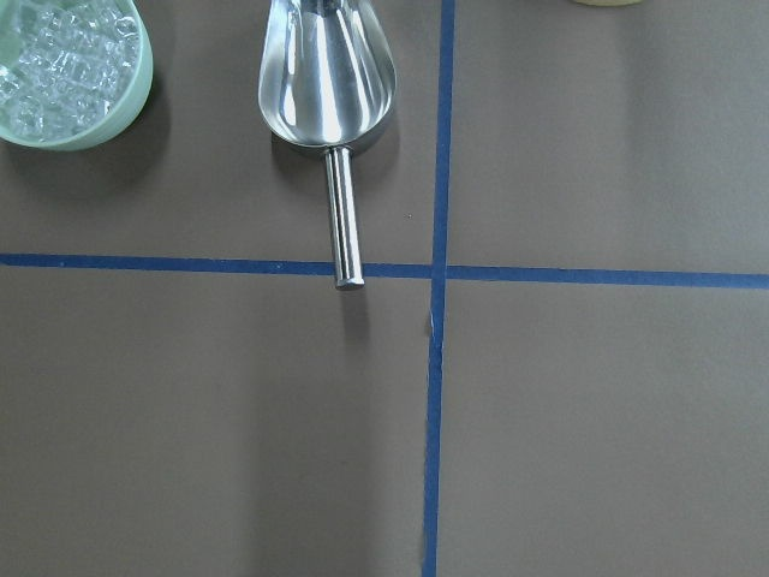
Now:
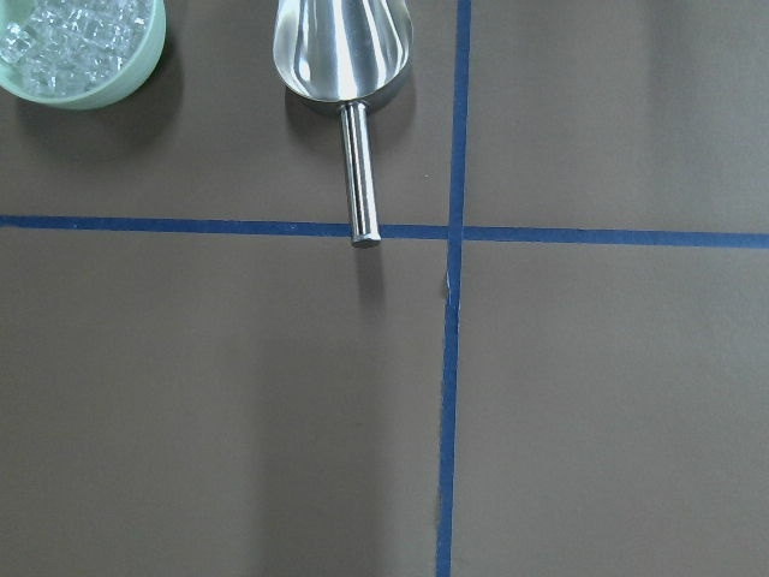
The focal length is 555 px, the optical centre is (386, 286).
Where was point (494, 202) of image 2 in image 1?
[476, 242]
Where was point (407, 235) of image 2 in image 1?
[392, 273]
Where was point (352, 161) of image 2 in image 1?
[336, 206]
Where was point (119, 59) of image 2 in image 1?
[106, 102]
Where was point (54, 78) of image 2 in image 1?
[41, 119]
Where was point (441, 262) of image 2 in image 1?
[425, 301]
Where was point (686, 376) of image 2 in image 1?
[665, 414]
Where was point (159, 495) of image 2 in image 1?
[145, 534]
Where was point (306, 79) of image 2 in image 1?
[292, 123]
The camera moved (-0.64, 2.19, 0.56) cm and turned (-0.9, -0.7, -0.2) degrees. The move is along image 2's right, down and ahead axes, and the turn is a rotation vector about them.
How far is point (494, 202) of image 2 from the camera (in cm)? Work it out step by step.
In image 1: (476, 242)
Lens distortion: small
With the camera's turn undone = (476, 242) rotated by (0.9, 0.7, 0.2) degrees = (483, 233)
Shift in y = 233 - 202 = 31 px
Pixels from centre = 233 - 286 = -53 px
Depth = (focal length * move down - pixels from centre * move ahead) / shift = (555 * 2.19 - (-53) * 0.56) / 31 = (1215.45 - (-29.68)) / 31 = 1245.13 / 31 = 40.2 cm
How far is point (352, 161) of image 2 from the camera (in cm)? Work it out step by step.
In image 1: (336, 206)
Lens distortion: small
With the camera's turn undone = (336, 206) rotated by (0.9, 0.7, 0.2) degrees = (343, 197)
Shift in y = 197 - 161 = 36 px
Pixels from centre = 197 - 286 = -89 px
Depth = (focal length * move down - pixels from centre * move ahead) / shift = (555 * 2.19 - (-89) * 0.56) / 36 = (1215.45 - (-49.84)) / 36 = 1265.29 / 36 = 35.1 cm
